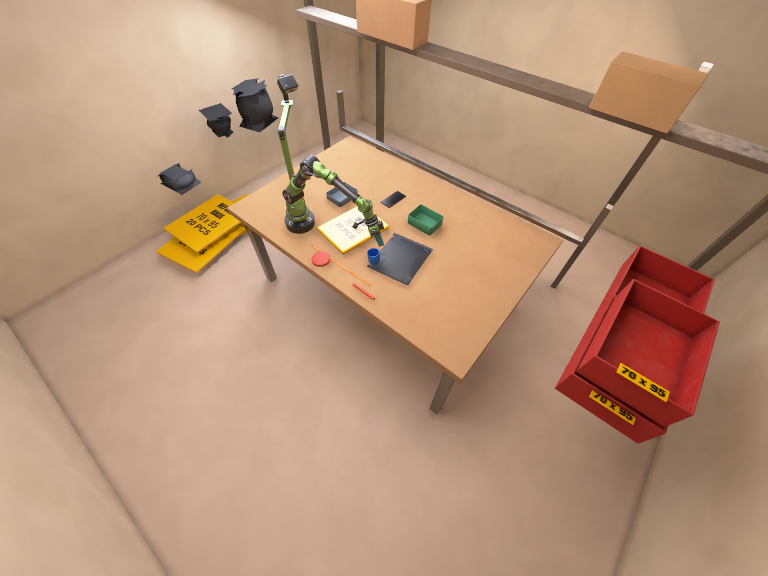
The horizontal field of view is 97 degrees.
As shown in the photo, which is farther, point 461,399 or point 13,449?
point 461,399

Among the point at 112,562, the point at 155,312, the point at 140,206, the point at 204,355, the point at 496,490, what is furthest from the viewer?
the point at 140,206

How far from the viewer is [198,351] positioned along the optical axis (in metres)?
2.304

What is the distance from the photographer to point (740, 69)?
196.6 cm

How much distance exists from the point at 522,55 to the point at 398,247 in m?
1.995

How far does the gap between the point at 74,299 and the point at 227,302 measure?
1.139 m

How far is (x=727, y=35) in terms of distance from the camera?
6.299 ft

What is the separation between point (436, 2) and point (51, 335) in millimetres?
3846

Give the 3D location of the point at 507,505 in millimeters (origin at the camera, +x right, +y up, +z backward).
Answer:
(654, -1152, -1804)

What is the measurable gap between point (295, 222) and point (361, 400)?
1.150 meters

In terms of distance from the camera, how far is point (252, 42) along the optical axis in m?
2.709

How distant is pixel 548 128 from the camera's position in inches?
111.57

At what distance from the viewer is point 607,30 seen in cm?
223.0

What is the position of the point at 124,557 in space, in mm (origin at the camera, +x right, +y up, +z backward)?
(-1119, -1162, -1468)

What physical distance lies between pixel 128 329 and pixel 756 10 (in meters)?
4.205

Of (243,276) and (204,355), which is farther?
(243,276)

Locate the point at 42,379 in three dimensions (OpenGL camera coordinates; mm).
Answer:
(-2179, -584, -2173)

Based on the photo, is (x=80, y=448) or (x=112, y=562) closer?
(x=112, y=562)

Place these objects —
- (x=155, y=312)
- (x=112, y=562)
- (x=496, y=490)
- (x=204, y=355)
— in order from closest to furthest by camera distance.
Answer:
(x=112, y=562) < (x=496, y=490) < (x=204, y=355) < (x=155, y=312)

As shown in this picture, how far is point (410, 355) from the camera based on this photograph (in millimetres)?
2309

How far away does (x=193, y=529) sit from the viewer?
1.724 metres

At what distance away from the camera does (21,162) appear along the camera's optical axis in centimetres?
205.0

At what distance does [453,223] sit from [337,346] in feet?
3.673
